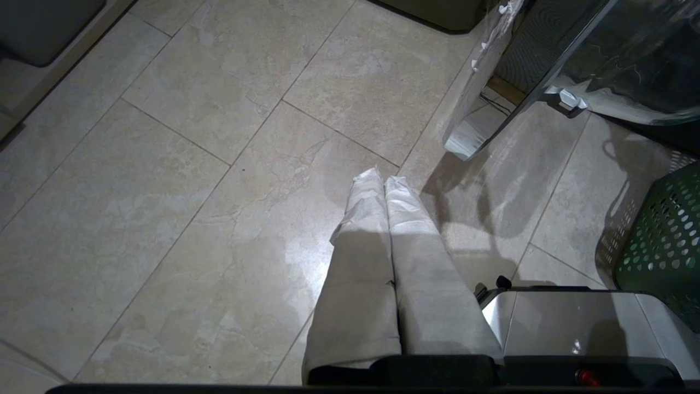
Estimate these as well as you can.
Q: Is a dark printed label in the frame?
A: No.
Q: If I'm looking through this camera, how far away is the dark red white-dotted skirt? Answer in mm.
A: I don't see any dark red white-dotted skirt in this image.
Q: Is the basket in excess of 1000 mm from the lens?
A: No.
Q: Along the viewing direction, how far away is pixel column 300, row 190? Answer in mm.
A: 807 mm.
